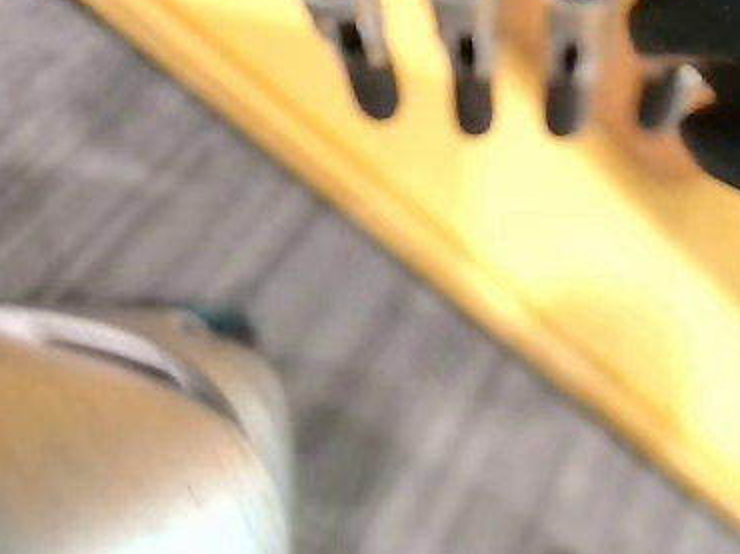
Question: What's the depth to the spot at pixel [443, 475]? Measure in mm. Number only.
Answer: 596

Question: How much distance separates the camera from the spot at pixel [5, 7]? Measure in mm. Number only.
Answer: 527

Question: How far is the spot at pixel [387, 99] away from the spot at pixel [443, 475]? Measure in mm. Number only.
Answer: 499

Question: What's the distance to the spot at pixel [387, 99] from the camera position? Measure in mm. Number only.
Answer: 164

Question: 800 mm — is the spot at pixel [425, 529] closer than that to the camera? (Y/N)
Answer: Y

